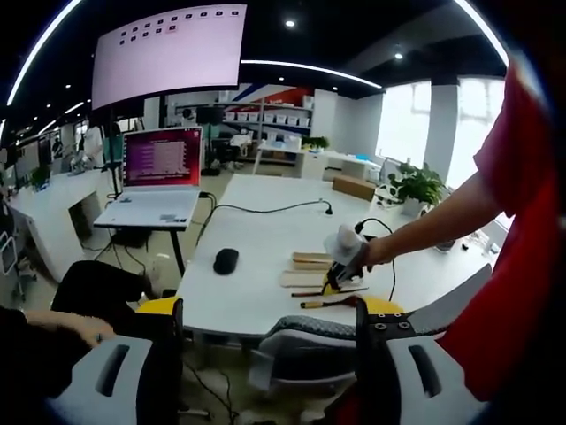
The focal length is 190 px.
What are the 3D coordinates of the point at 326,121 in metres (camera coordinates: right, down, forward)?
(1.475, -2.842, 5.070)

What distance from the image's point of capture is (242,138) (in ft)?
14.188

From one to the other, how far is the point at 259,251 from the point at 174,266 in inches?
48.55

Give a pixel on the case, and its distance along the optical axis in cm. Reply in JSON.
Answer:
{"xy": [309, 265], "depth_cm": 53.2}

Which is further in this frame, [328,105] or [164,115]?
[328,105]

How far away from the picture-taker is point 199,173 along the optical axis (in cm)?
65.2

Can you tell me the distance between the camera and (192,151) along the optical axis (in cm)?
62.3

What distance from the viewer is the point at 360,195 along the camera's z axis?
117.2 cm

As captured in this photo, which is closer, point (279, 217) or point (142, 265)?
point (279, 217)

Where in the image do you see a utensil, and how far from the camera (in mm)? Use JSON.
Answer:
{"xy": [324, 304], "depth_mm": 408}

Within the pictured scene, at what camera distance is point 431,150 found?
223.7 centimetres

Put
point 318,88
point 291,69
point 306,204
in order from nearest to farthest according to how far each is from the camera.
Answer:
1. point 306,204
2. point 291,69
3. point 318,88

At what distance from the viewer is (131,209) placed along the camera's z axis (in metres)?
0.478

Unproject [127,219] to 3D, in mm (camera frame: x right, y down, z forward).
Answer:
(-454, 12, 430)

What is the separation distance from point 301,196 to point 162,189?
733 mm

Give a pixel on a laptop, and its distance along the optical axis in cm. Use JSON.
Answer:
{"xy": [160, 177], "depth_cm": 61.3}

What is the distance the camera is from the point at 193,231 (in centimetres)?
186.3

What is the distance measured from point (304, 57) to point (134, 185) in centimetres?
448.0

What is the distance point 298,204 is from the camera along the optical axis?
0.950 meters

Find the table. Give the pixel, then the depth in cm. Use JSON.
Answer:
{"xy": [265, 230], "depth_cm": 69.3}

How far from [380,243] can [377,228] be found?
525 millimetres
